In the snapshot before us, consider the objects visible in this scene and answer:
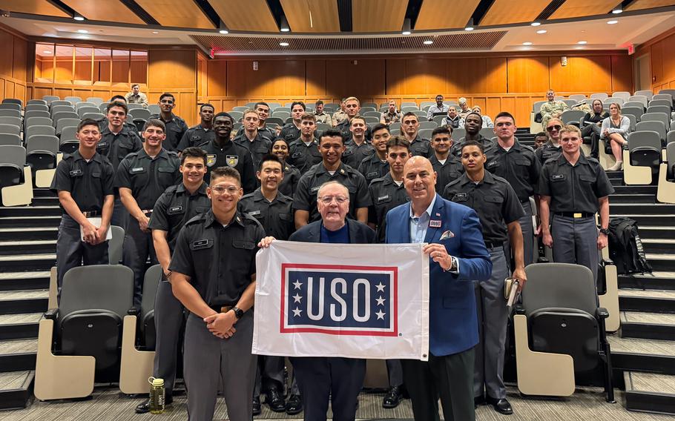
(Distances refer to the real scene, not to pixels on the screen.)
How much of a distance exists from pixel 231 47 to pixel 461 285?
1397 cm

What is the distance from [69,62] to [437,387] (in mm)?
16098

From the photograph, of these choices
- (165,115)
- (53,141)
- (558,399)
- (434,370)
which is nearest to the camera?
(434,370)

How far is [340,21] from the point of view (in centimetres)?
1220

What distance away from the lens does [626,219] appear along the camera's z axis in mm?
4898

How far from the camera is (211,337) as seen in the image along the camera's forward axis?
2412mm

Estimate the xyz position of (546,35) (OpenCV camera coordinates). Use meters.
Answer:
(5.78, -4.85, 13.28)

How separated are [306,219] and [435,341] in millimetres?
1472

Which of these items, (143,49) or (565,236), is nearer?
(565,236)

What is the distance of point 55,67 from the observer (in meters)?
14.0

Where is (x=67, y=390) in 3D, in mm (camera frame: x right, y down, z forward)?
(-1937, 1294, 3439)

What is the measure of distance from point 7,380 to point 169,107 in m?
3.30

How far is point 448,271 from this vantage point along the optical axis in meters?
2.19

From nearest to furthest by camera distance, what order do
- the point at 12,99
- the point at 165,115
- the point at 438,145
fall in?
the point at 438,145
the point at 165,115
the point at 12,99

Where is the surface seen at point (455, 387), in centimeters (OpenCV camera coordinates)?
(54, 81, 219)

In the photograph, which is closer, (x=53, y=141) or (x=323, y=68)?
(x=53, y=141)

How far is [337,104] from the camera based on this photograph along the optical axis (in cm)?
1444

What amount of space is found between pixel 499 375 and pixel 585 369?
0.67m

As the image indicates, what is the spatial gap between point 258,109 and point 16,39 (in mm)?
11004

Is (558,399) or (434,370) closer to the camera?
(434,370)

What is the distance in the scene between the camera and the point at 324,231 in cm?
254

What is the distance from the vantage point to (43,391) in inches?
135

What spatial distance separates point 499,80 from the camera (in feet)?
50.1
